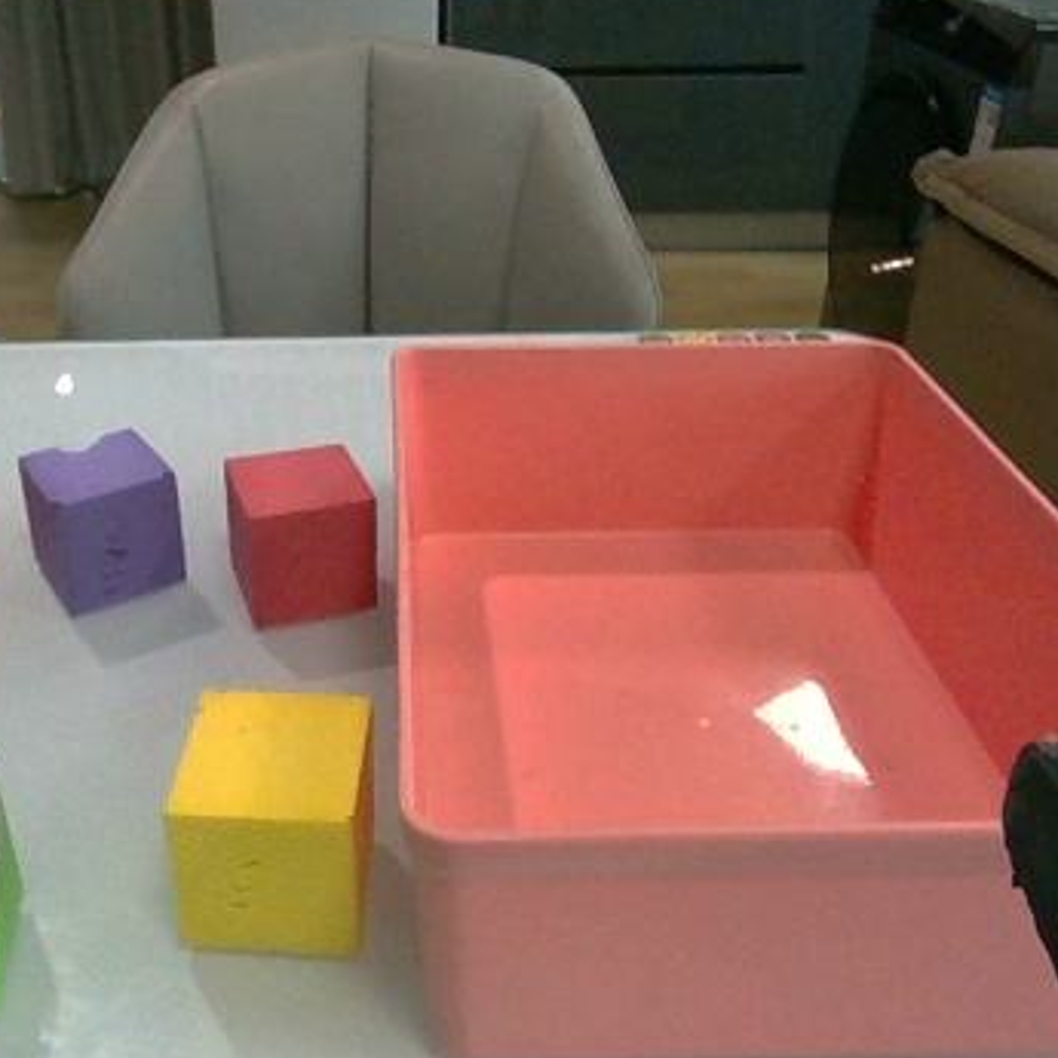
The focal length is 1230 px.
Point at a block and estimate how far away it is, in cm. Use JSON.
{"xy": [271, 786], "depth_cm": 38.9}
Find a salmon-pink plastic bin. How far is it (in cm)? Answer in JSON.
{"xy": [740, 617], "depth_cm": 56.6}
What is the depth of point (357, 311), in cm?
108.9
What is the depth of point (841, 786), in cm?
47.0
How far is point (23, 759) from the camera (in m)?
0.498
